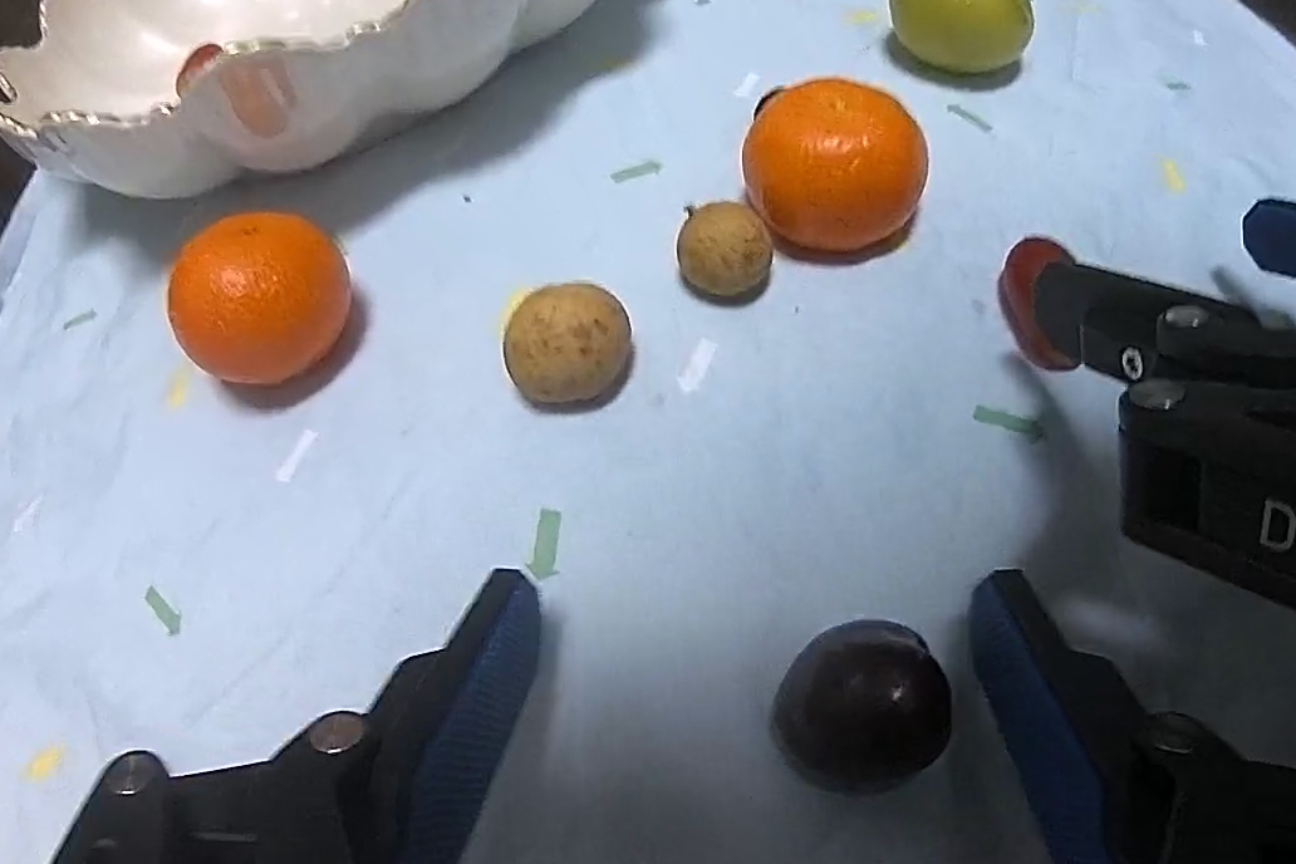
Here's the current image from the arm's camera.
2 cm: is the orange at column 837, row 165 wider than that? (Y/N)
Y.
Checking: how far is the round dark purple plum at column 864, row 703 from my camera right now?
The photo places the round dark purple plum at column 864, row 703 at a depth of 10.5 cm.
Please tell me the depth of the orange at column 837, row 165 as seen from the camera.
The range from the camera to the orange at column 837, row 165 is 16.7 cm.
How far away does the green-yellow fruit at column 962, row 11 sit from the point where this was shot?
From the lens, the green-yellow fruit at column 962, row 11 is about 20.9 cm away.
